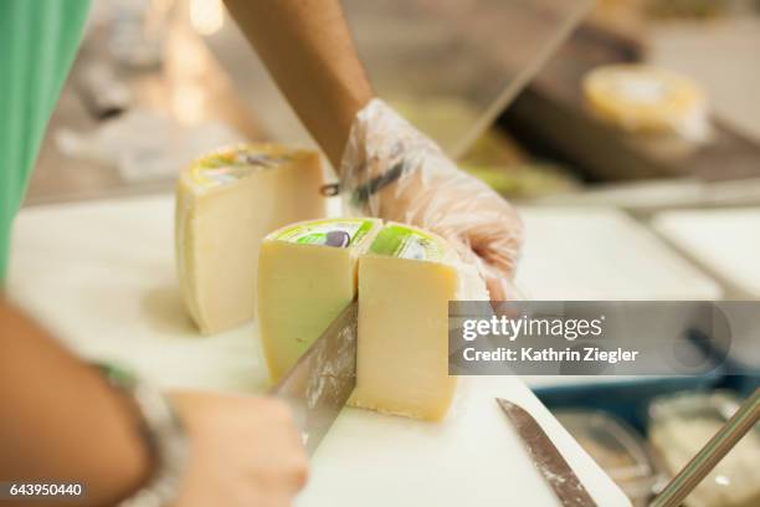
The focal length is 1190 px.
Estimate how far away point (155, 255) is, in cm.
111.1
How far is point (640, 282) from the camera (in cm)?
124.6
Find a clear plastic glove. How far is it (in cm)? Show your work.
Position in the image: (430, 194)
Edge pixels: (353, 132), (514, 264)
Size in the image = √((514 - 353)² + (264 - 132)²) = 208 px
True size ≈ 16.9 cm
Depth = focal length × true size / size in the image = 1190 × 16.9 / 208 = 96.7 cm
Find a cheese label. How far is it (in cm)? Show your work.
Position in the image: (327, 232)
Edge pixels: (267, 237), (374, 225)
Size in the image = √((374 - 267)² + (237 - 225)²) = 108 px
True size ≈ 7.9 cm
Depth = focal length × true size / size in the image = 1190 × 7.9 / 108 = 87.0 cm
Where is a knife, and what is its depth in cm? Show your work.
Position in the image: (322, 379)
Edge pixels: (303, 444), (354, 301)
Size in the image = √((354 - 303)² + (444 - 301)²) = 152 px
True size ≈ 10.5 cm
Depth = focal length × true size / size in the image = 1190 × 10.5 / 152 = 82.2 cm
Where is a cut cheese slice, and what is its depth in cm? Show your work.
Position in the image: (409, 321)
Edge pixels: (399, 413), (416, 229)
Size in the image = √((416 - 399)² + (413 - 229)²) = 185 px
True size ≈ 13.3 cm
Depth = focal length × true size / size in the image = 1190 × 13.3 / 185 = 85.6 cm
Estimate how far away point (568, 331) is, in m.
0.880
